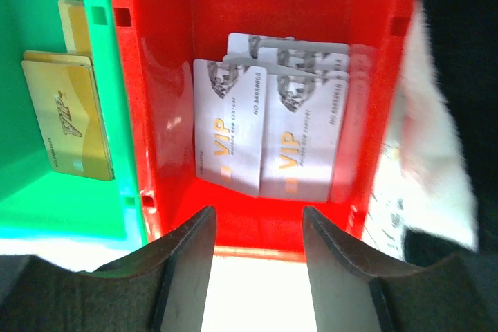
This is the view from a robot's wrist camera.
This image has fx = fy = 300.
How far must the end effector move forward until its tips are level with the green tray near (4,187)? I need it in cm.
3.5

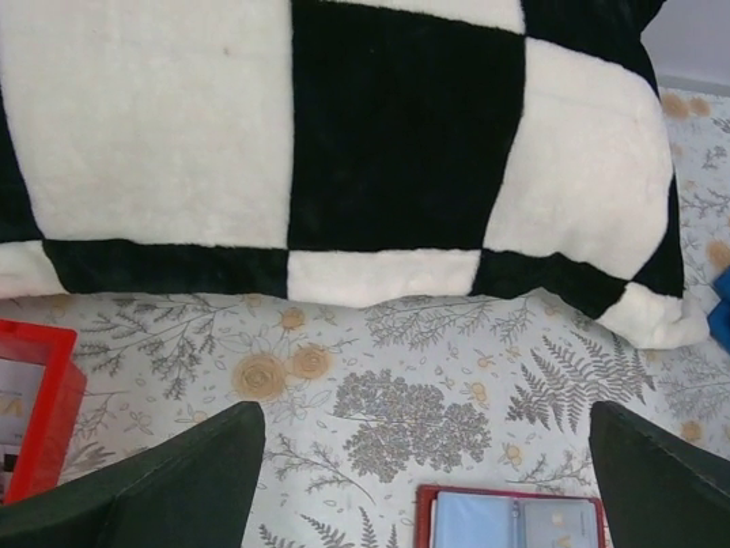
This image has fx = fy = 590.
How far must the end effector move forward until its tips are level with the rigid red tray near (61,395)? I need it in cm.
11.7

